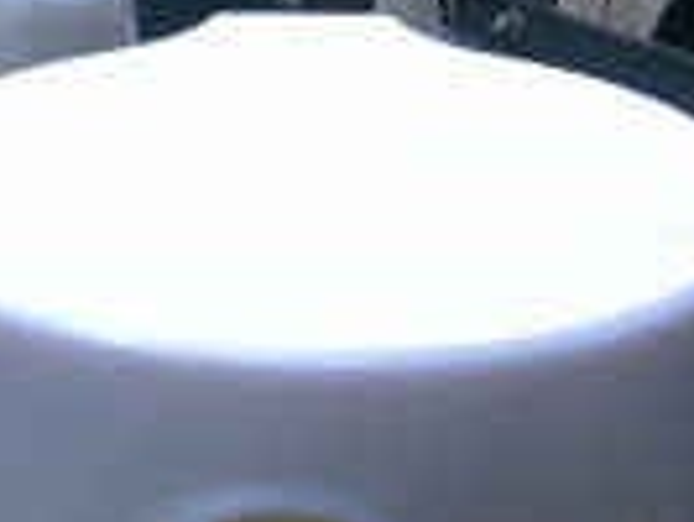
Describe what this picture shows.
A blurry close-up of an overexposed, rounded white shape above a smooth greyish-purple surface, with dark and pale objects partly visible behind it at the top.
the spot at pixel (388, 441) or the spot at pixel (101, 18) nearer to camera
the spot at pixel (388, 441)
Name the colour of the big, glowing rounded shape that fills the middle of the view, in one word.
White
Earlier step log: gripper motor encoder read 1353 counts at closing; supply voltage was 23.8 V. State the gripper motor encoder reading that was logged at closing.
1353 counts
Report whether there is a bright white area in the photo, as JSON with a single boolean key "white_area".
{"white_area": true}
